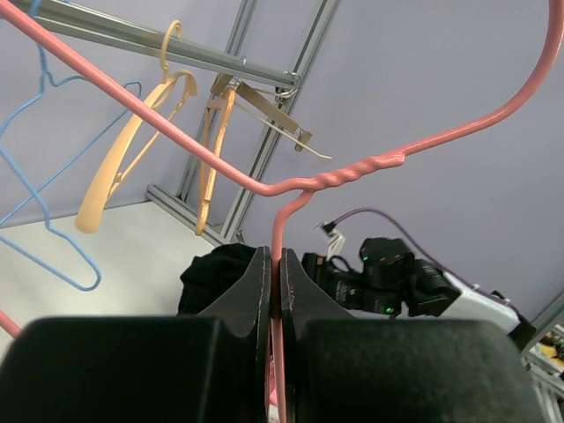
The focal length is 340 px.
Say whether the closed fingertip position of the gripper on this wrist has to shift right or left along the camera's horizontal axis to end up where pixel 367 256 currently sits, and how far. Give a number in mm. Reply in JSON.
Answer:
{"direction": "right", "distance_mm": 121}

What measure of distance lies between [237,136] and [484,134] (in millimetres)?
625

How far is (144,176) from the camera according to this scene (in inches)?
40.62

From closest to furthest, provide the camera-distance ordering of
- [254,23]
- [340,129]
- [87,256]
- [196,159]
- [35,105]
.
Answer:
1. [35,105]
2. [87,256]
3. [340,129]
4. [254,23]
5. [196,159]

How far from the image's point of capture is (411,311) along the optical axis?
511 mm

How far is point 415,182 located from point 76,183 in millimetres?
833

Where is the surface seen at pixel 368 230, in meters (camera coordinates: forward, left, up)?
(0.897, -0.223, -0.041)

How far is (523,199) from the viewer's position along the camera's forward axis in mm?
724

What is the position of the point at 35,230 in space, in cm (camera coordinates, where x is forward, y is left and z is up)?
(76.8, 56.0, -3.6)

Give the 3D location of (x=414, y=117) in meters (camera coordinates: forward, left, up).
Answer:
(0.789, -0.303, 0.224)

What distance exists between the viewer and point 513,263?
2.486 feet

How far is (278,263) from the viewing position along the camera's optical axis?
0.129 m

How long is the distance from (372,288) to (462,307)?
6.03 inches

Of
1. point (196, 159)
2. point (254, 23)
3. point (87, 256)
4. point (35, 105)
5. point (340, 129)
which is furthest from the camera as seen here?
point (196, 159)

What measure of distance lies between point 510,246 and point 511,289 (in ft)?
0.331

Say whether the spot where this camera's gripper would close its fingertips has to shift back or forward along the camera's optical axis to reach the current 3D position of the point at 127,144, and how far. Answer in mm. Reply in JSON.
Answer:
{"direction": "forward", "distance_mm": 275}

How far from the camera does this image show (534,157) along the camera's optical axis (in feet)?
2.297

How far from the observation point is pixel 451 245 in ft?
2.653

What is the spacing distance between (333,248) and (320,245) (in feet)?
1.326

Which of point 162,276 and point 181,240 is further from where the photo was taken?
point 181,240

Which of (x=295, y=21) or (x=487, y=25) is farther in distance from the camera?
(x=295, y=21)

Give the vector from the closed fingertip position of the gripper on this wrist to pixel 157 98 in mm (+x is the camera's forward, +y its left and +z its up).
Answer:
(323, 172, 180)

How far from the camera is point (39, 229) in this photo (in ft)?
2.542

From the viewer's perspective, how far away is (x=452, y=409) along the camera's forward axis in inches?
1.16

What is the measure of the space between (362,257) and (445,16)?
1.922 feet

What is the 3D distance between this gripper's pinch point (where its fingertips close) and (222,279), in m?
0.446

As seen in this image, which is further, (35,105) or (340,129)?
(340,129)
